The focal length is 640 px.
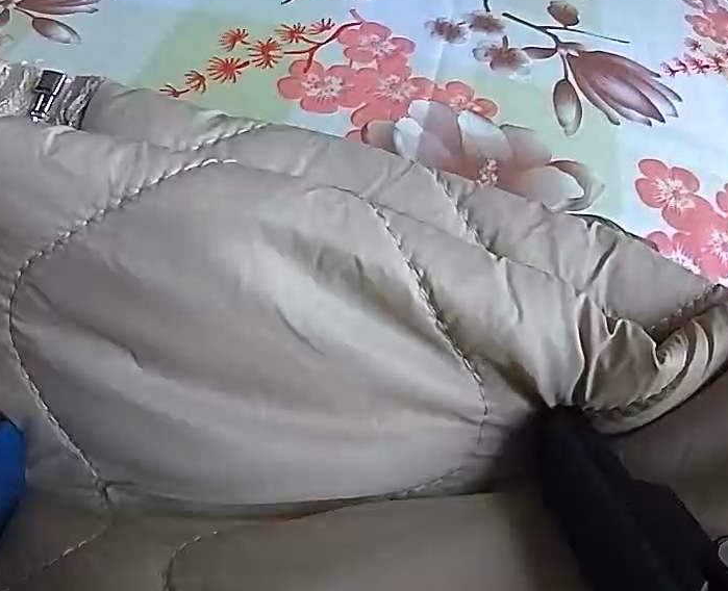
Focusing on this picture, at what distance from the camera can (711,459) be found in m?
0.108

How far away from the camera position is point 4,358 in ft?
0.347

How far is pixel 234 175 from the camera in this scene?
105 mm

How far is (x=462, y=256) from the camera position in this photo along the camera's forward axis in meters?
0.111

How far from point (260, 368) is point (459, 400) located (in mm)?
35

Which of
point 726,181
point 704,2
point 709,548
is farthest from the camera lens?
point 704,2

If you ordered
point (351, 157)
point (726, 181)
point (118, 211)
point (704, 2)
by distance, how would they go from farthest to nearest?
point (704, 2) → point (726, 181) → point (351, 157) → point (118, 211)

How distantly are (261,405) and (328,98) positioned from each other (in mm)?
140

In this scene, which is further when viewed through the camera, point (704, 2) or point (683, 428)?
point (704, 2)

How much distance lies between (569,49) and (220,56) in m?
0.147

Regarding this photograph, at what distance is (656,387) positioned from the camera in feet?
0.368

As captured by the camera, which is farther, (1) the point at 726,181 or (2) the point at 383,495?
(1) the point at 726,181

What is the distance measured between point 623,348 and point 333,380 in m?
0.054

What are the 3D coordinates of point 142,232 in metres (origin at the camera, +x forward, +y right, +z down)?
(0.100, -0.036, -0.010)

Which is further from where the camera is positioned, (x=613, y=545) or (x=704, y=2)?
(x=704, y=2)

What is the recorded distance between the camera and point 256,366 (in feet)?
0.342

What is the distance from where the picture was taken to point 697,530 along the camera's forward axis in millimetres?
81

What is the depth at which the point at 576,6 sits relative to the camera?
27.8 cm

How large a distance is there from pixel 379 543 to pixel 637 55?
24.9 centimetres

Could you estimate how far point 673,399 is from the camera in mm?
114

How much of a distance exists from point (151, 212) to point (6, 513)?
0.200ft

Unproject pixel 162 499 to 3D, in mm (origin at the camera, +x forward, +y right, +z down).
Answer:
(109, -35, 38)

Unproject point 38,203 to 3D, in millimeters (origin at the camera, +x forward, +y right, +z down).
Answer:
(101, -56, -16)
